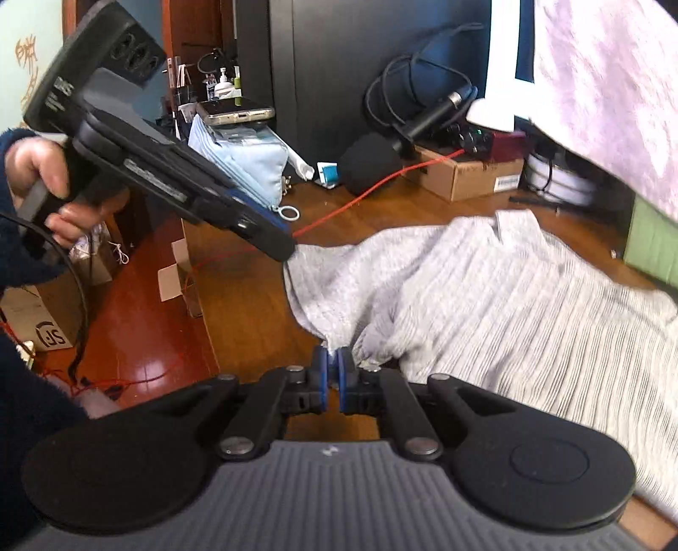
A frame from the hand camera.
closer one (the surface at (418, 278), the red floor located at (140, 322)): surface at (418, 278)
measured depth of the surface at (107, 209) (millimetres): 163
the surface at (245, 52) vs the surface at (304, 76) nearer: surface at (304, 76)
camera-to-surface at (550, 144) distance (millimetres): 374
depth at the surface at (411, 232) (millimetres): 285
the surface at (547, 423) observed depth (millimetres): 54
